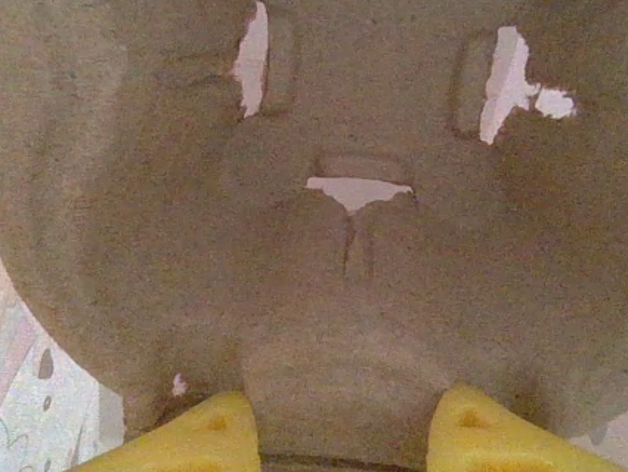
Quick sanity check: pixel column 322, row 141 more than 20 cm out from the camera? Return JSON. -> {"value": false}
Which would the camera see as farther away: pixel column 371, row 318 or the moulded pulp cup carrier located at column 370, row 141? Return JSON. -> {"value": "moulded pulp cup carrier located at column 370, row 141"}
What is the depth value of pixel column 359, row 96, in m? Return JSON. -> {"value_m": 0.108}
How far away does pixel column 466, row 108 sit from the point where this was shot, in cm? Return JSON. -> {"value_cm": 10.8}
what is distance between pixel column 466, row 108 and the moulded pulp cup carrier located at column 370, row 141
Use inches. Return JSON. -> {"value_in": 0.8}
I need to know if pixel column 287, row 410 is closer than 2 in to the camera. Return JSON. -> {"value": false}
